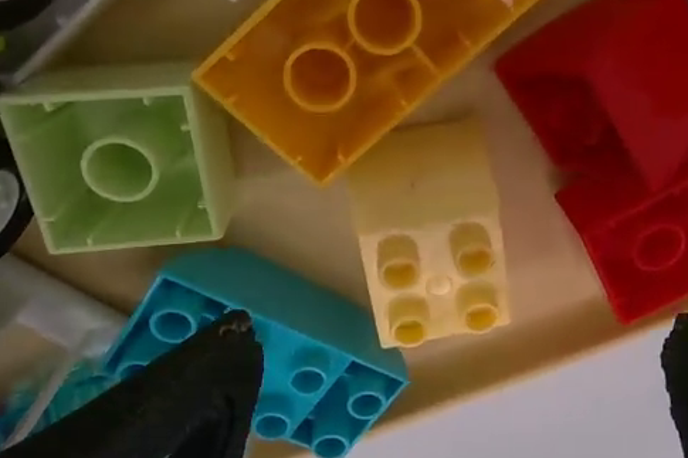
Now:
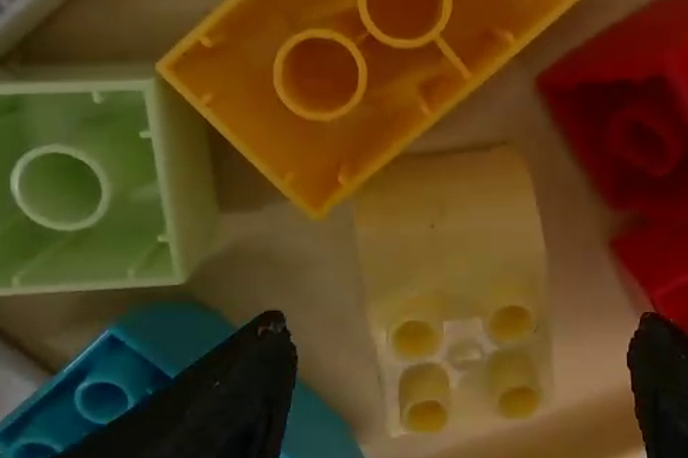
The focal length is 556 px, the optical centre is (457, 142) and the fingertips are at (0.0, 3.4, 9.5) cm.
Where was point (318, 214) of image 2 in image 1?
[322, 184]
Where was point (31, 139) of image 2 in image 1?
[93, 129]
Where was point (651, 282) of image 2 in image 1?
[582, 226]
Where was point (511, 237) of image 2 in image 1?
[473, 196]
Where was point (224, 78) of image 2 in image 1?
[245, 83]
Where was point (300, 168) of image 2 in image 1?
[307, 149]
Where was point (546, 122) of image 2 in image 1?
[502, 98]
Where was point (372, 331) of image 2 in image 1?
[365, 270]
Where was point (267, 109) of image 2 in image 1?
[279, 105]
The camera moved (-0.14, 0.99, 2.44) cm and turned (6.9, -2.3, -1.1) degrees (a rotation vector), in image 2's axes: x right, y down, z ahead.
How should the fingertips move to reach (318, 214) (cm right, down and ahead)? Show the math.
Match in image 1: (322, 184)
Lens distortion: small
Corrected for the turn = (322, 184) rotated by (-6.9, 2.3, 1.1) degrees = (342, 249)
Parallax in y = 249 - 214 = 35 px
Pixels from centre = 249 - 142 = 107 px
Depth = (focal length · move down - pixels from centre · move ahead) / parallax = (556 · 0.99 - 107 · 2.44) / 35 = (550.44 - 261.08) / 35 = 289.36 / 35 = 8.3 cm
Right of the camera = (x - centre x) · depth / focal length = (318 - 457) · 8.3 / 556 = -2.1 cm
Down from the camera = (y - centre y) · depth / focal length = (214 - 142) · 8.3 / 556 = 1.1 cm
Offset = (right, down, depth) - fingertips = (-2.1, 1.1, 8.3) - (0.0, 3.4, 9.5) = (-2.1, -2.3, -1.2) cm
Is that point where the fingertips would close? no
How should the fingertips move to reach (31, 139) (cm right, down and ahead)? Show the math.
Match in image 1: (93, 129)
Lens distortion: small
Corrected for the turn = (93, 129) rotated by (-6.9, 2.3, 1.1) degrees = (123, 189)
Parallax in x = 123 - 31 = 92 px
Pixels from centre = 123 - 457 = -334 px
Depth = (focal length · move right - pixels from centre · move ahead) / parallax = (556 · (-0.14) - (-334) · 2.44) / 92 = (-77.84 - (-814.96)) / 92 = 737.12 / 92 = 8.0 cm
Right of the camera = (x - centre x) · depth / focal length = (31 - 457) · 8.0 / 556 = -6.1 cm
Down from the camera = (y - centre y) · depth / focal length = (139 - 142) · 8.0 / 556 = 0.0 cm
Offset = (right, down, depth) - fingertips = (-6.1, 0.0, 8.0) - (0.0, 3.4, 9.5) = (-6.1, -3.4, -1.5) cm
Is that point where the fingertips would close? no
